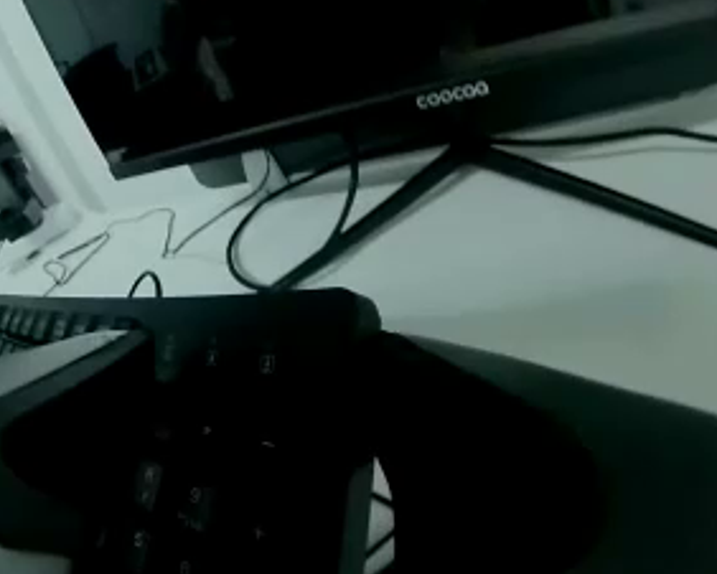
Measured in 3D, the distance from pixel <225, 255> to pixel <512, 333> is 25.7 cm.
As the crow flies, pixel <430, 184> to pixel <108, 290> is 34.3 cm.
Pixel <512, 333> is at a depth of 23.2 cm.
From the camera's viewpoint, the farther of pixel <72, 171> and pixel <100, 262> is pixel <72, 171>.
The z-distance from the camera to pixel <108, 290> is 36.8 cm.
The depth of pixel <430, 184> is 31.5 cm.
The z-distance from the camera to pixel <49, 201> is 61.8 cm.
